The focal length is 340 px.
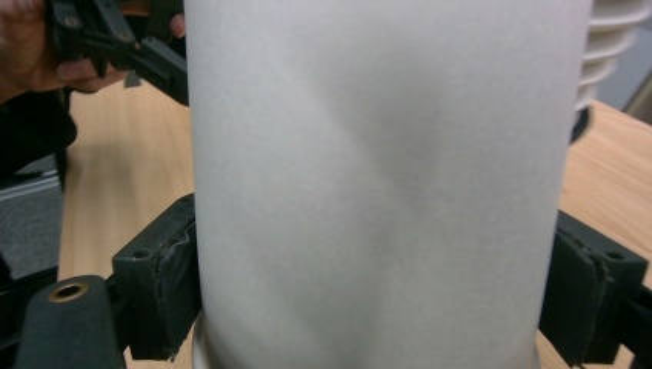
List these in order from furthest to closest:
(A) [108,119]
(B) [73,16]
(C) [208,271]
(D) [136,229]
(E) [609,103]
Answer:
1. (E) [609,103]
2. (A) [108,119]
3. (D) [136,229]
4. (B) [73,16]
5. (C) [208,271]

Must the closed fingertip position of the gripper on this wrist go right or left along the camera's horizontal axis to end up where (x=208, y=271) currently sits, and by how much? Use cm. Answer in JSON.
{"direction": "left", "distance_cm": 3.2}

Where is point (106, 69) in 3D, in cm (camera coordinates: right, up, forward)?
(-13.4, 7.0, 20.4)

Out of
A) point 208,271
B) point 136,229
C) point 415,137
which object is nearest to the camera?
point 415,137

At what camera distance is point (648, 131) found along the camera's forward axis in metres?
0.38

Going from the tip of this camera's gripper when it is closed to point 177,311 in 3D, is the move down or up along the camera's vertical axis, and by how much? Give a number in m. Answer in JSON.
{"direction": "down", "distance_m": 0.020}

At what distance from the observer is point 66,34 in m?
0.16

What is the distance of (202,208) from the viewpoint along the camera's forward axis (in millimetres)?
63

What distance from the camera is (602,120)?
0.40 meters

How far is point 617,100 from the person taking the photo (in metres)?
1.20

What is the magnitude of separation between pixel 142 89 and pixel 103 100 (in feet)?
0.15

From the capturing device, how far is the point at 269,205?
0.171ft

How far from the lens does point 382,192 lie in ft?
0.16

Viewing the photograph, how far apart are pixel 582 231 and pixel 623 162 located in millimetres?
367

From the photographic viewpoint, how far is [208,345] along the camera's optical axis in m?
0.07

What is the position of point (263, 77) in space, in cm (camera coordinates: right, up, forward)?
(-0.9, 1.5, 4.7)

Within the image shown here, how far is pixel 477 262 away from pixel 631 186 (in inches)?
14.77

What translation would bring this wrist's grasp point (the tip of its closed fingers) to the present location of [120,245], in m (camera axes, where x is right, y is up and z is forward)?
(-0.165, -0.040, 0.141)

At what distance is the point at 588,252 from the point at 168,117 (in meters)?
0.41

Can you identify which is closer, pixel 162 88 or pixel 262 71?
pixel 262 71

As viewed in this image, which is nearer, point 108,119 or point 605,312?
point 605,312

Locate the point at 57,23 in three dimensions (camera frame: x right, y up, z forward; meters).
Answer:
(-0.132, 0.079, 0.164)

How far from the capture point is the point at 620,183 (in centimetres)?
31.9

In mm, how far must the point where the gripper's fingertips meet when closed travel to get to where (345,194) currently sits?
65

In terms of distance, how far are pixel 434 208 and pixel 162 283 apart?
0.174ft
